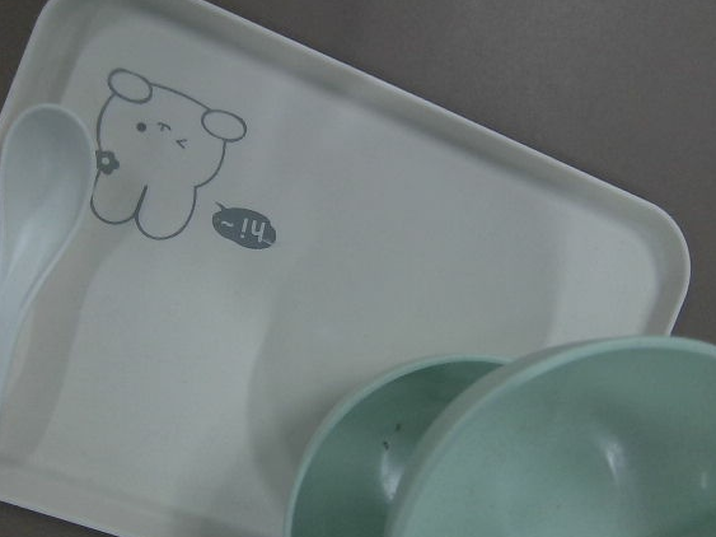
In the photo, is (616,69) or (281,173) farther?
(616,69)

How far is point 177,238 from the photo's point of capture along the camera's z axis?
0.25 m

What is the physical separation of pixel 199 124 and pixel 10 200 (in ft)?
0.26

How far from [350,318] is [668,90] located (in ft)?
0.62

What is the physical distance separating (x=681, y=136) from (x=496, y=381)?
191 mm

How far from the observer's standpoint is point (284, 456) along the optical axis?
0.872 feet

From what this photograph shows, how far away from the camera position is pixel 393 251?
269 mm

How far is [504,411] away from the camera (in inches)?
7.36

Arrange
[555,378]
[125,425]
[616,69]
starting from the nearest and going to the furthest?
1. [555,378]
2. [125,425]
3. [616,69]

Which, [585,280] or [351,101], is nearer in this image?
[351,101]

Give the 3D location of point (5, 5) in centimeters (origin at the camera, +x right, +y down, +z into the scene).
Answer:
(-14.3, -10.7, 23.8)

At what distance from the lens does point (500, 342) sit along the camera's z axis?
281mm

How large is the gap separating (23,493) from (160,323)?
9.0 centimetres

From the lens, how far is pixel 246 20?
0.25 meters

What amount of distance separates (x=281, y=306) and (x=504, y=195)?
0.376 feet

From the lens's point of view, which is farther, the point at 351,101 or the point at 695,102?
the point at 695,102

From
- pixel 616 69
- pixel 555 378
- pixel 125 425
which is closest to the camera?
pixel 555 378

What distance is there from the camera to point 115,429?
0.828 ft

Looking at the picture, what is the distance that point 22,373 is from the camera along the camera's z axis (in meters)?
0.24

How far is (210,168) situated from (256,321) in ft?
0.23

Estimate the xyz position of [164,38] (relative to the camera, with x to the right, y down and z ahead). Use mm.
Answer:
(-81, -96, 248)

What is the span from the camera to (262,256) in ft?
0.85

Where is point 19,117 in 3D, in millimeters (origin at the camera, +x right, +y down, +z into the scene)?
(-127, -57, 221)
